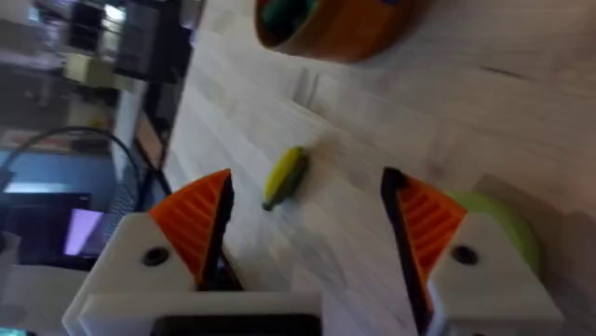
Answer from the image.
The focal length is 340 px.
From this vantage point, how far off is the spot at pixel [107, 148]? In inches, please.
about 121.3 in
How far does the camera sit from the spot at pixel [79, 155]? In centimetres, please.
about 285.4 cm
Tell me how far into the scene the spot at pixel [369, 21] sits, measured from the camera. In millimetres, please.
about 283 mm
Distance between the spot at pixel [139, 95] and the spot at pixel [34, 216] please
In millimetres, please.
about 859 mm
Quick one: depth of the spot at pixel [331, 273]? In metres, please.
about 0.356 m
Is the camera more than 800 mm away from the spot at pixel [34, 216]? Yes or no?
yes
